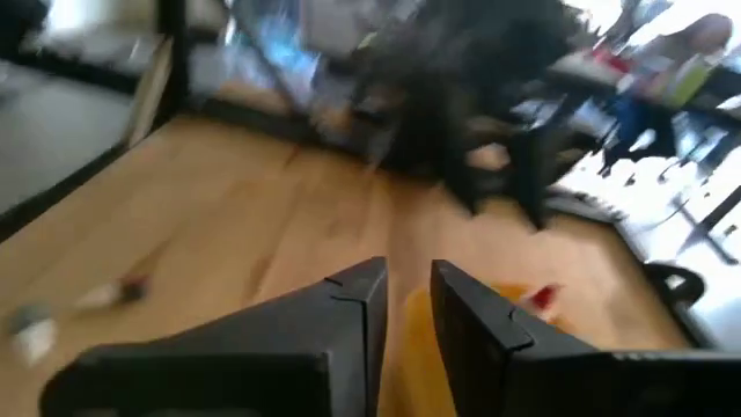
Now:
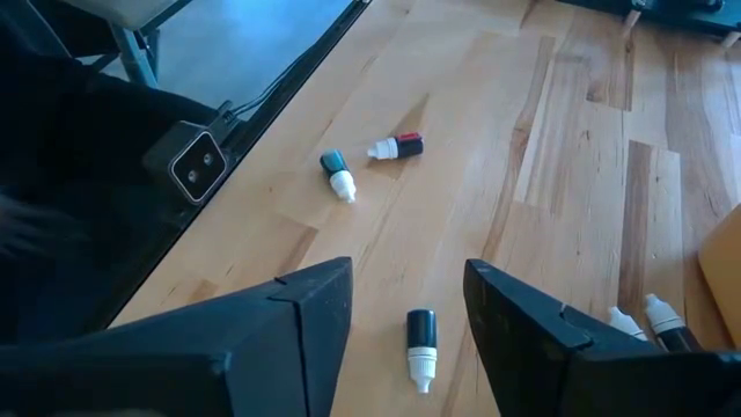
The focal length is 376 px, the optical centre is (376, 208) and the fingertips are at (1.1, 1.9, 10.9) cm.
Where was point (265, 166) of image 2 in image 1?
out of view
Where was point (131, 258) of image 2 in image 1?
out of view
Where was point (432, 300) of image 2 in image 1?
out of view
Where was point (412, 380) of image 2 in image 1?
out of view
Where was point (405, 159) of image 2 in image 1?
[125, 305]
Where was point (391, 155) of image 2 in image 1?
[108, 304]
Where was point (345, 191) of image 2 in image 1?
[27, 350]
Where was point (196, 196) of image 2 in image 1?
out of view
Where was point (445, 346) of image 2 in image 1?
out of view
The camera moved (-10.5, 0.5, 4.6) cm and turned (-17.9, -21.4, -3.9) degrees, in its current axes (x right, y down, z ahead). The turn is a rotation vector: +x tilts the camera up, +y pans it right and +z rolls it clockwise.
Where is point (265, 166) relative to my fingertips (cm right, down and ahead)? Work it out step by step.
Match in image 1: out of view, so can't triangulate
Depth ≈ 32.4 cm
Right of the camera = (x − centre x) × depth ÷ focal length = (265 − 376) × 32.4 ÷ 376 = -9.6 cm
Down from the camera = (y − centre y) × depth ÷ focal length = (166 − 208) × 32.4 ÷ 376 = -3.6 cm
Offset = (right, down, depth) − fingertips = (-9.6, -3.6, 32.4) − (1.1, 1.9, 10.9) = (-10.7, -5.5, 21.5) cm
Would the fingertips close on that exact spot? no
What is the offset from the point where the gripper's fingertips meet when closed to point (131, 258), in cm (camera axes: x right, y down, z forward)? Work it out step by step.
Match in image 1: out of view, so can't triangulate
Depth ≈ 27.5 cm
Right of the camera ≈ -18.2 cm
Down from the camera ≈ 3.7 cm
Offset = (right, down, depth) − fingertips = (-18.2, 3.7, 27.5) − (1.1, 1.9, 10.9) = (-19.3, 1.8, 16.6) cm
Would the fingertips close on that exact spot? no
